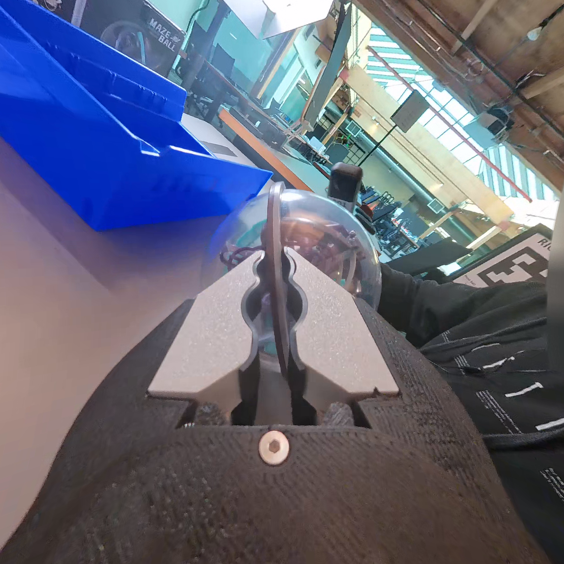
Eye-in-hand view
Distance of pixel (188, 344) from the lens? Close to 7.7 cm.
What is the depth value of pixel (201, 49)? Estimated at 68.1 cm.
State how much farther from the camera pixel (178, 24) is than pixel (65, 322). It's 451.2 cm farther away.
